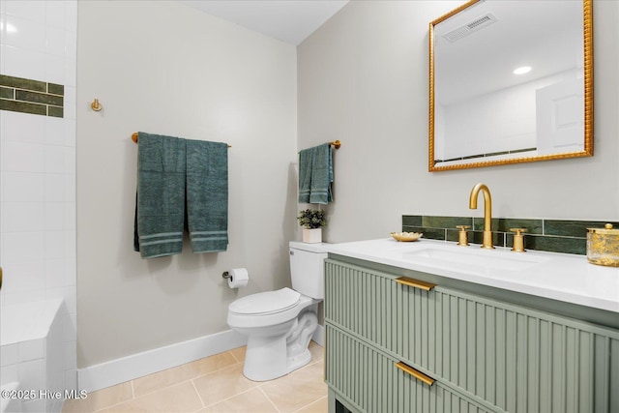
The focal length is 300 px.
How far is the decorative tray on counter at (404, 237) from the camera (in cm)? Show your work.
Endpoints: (390, 236), (422, 236)
Actual size ≈ 15.4 cm
Size in the image = 422 - 390 = 32 px
Distance from the camera = focal length * actual size / size in the image = 300 * 15.4 / 32 = 144.4 cm
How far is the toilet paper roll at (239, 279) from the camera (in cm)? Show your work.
Endpoints: (228, 278), (249, 278)
Actual size ≈ 14.5 cm
Size in the image = 249 - 228 = 21 px
Distance from the camera = focal length * actual size / size in the image = 300 * 14.5 / 21 = 207.1 cm
